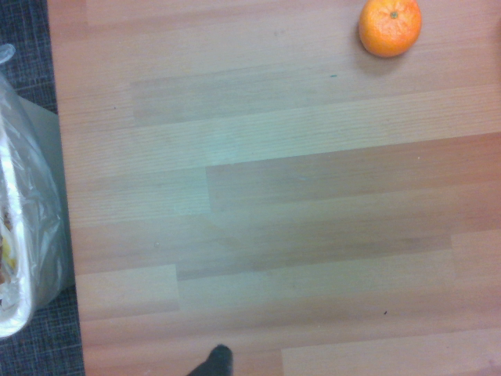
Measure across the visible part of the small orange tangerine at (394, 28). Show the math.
True size ≈ 5.6 cm
Edges: (358, 28), (420, 28)
Size in pixels = 420 - 358 = 62 px
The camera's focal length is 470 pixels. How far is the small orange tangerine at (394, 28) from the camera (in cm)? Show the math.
Depth = focal length * true size / size in pixels = 470 * 5.6 / 62 = 42.5 cm
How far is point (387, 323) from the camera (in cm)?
46.5
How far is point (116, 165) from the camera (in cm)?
47.8
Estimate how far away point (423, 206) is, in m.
0.467
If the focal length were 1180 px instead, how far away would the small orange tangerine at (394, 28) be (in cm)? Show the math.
Depth = focal length * true size / size in pixels = 1180 * 5.6 / 62 = 106.6 cm
